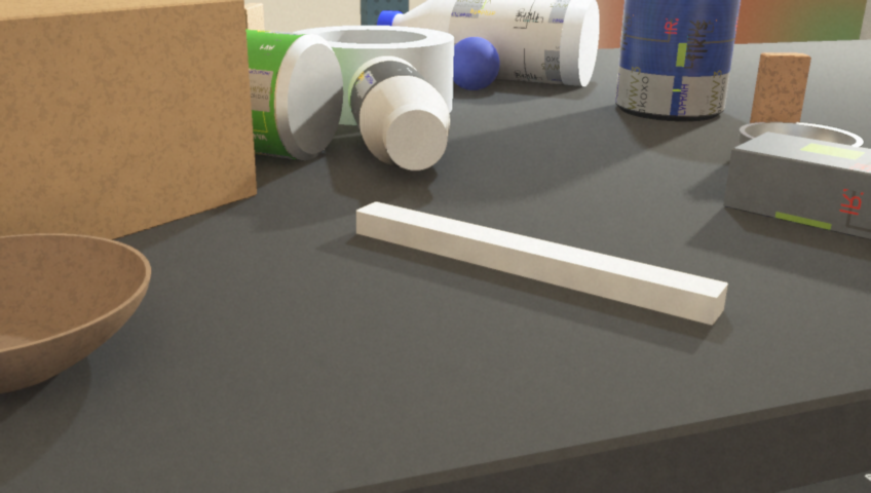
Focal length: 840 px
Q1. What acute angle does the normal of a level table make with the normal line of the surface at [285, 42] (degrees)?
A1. 23°

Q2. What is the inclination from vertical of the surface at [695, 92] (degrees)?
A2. 0°

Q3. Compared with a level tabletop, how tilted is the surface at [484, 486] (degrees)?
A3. 90°

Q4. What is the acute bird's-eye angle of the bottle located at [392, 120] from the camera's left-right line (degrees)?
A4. 79°

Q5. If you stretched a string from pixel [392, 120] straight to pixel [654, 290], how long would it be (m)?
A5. 0.167 m

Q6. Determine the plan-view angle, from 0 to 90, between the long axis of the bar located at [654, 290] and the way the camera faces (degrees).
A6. 58°

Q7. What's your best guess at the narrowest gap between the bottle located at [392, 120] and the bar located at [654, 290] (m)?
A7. 0.053 m

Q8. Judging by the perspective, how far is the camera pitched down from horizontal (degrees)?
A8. 22°

